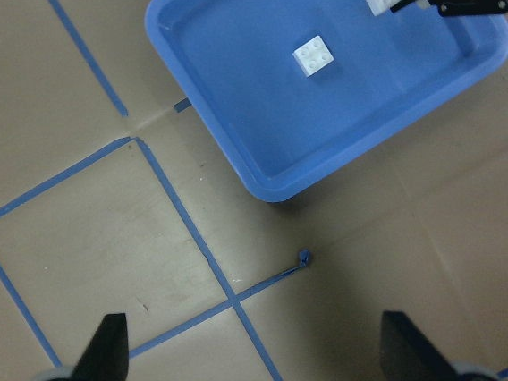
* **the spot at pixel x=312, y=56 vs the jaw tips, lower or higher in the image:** higher
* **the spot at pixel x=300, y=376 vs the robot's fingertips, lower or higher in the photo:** lower
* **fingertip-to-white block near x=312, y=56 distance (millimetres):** 361
